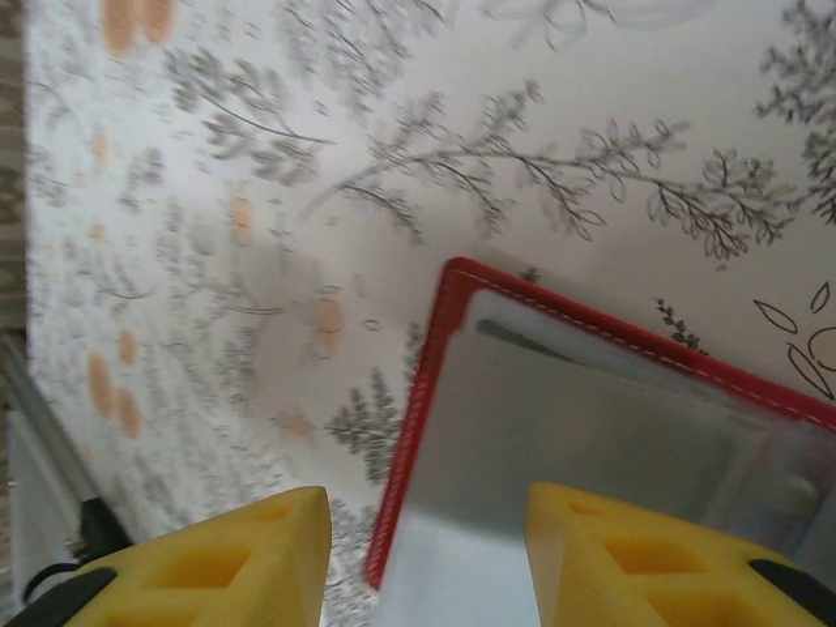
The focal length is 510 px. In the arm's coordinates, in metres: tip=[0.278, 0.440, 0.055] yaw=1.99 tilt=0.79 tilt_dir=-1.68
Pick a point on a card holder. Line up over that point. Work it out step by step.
Card holder: at (416, 404)
Where the gripper would land: (516, 459)
Gap right in the image ≈ -0.034 m
Gap up in the image ≈ 0.007 m
Image right, in the arm's axes = (cos(yaw), sin(yaw)) = (cos(1.99), sin(1.99)) = (-0.407, 0.913)
Image up, in the arm's axes = (-sin(yaw), cos(yaw)) = (-0.913, -0.407)
Move = gap right × image right + gap up × image up = -0.034 × (-0.407, 0.913) + 0.007 × (-0.913, -0.407) = (0.007, -0.034) m
New position = tip + move = (0.278, 0.440) + (0.007, -0.034) = (0.285, 0.406) m
Length of the move = √(0.007² + (-0.034)²) = 0.035 m
Lined up before moving (within 0.02 m)? 0.035 ≥ 0.02, so no
